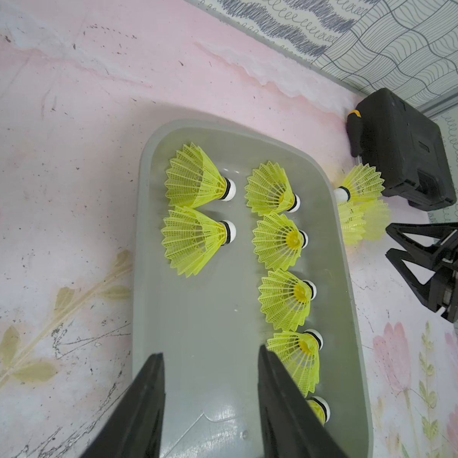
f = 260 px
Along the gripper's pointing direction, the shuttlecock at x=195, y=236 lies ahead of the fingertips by 5.9 in.
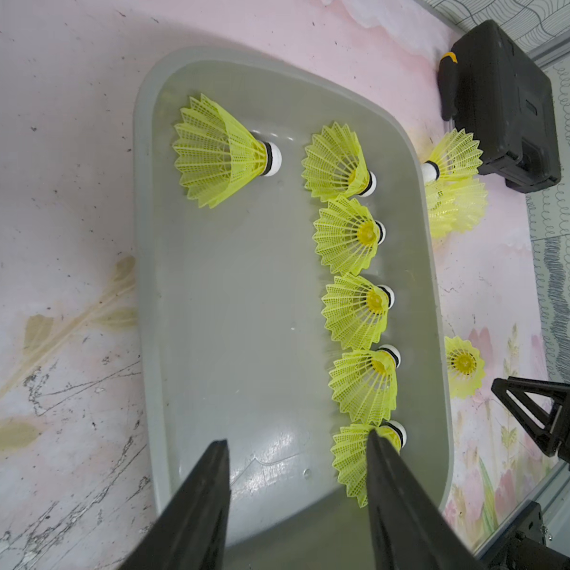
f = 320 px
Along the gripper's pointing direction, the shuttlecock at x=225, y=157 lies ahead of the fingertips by 6.1 in.
